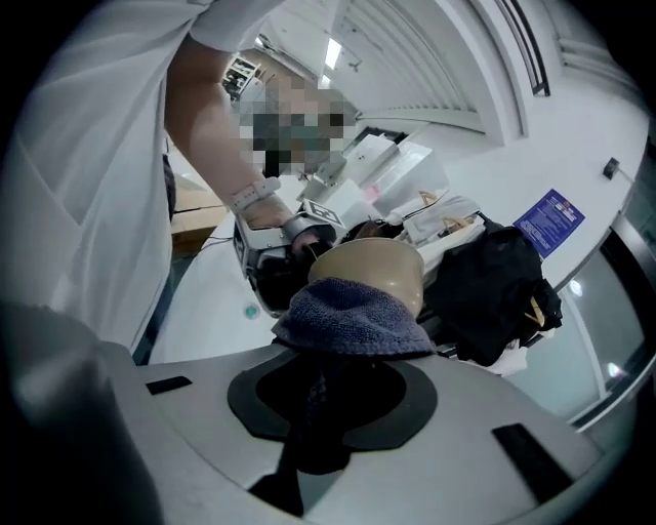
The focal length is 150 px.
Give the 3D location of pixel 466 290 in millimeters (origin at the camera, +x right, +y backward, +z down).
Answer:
(460, -442, 102)

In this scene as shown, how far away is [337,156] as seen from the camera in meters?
1.735

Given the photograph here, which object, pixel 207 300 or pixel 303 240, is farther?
pixel 207 300

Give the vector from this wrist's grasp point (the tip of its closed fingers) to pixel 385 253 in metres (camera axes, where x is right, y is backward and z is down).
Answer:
(0.043, 0.000, -0.058)

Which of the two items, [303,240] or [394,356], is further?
[303,240]

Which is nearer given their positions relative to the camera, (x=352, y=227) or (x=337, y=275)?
(x=337, y=275)

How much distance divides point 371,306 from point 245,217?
0.593ft

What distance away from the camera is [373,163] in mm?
1356

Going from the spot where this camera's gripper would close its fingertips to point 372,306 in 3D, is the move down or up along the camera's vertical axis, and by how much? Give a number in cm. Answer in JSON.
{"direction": "up", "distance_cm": 2.5}

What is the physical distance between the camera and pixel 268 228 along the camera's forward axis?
0.179m

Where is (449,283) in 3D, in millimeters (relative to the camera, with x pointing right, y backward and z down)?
(426, -500, 82)

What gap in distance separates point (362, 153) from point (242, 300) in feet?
6.063

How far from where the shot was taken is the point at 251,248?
147mm

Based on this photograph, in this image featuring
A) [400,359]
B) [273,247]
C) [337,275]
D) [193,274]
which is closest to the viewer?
[400,359]

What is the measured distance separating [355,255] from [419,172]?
133.9cm

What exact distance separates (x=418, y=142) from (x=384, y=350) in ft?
8.138

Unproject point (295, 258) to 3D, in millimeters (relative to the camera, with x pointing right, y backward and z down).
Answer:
(-47, -184, -3)

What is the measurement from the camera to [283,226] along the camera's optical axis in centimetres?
18.3

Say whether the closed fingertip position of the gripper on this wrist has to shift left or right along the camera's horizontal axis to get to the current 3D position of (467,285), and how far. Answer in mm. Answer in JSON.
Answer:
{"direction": "right", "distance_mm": 478}

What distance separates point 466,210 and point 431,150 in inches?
24.98

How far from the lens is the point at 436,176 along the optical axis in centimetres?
105.6

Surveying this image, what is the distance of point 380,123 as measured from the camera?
275.2 centimetres

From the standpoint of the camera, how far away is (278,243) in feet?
0.546

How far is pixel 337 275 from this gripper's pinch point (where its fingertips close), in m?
0.044

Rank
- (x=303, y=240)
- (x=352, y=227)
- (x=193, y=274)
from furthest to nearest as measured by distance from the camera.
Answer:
(x=352, y=227) > (x=193, y=274) > (x=303, y=240)

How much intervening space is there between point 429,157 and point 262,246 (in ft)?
4.550

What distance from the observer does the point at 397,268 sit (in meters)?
0.107
